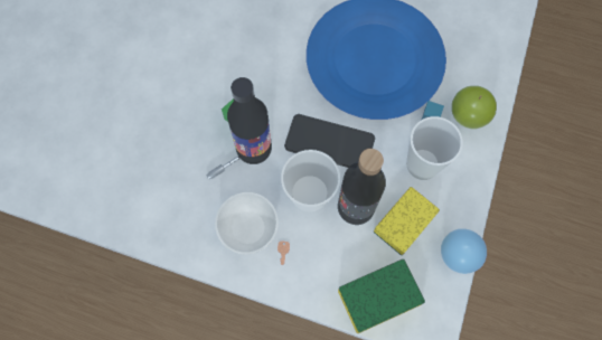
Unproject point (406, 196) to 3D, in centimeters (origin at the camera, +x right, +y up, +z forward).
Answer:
(16.5, -4.0, 98.0)

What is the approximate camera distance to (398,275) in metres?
0.940

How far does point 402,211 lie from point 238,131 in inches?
11.14

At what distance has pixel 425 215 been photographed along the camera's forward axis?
970mm

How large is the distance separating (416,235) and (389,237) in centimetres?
4.1

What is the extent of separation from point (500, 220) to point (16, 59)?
4.130 ft

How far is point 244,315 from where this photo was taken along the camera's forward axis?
5.358ft

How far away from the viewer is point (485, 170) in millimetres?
1026

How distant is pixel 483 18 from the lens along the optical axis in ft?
3.655

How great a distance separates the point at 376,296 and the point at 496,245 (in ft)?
2.836

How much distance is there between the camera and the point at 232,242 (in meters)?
0.976

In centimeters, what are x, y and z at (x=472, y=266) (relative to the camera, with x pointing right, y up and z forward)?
(25.0, -14.0, 92.5)

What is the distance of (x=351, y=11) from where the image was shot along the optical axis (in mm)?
1104

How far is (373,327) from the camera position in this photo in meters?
0.939

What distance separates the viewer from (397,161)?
1.030 metres

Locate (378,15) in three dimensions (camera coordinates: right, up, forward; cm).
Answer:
(13.9, 27.6, 110.5)

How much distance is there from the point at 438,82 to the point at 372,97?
0.376 ft
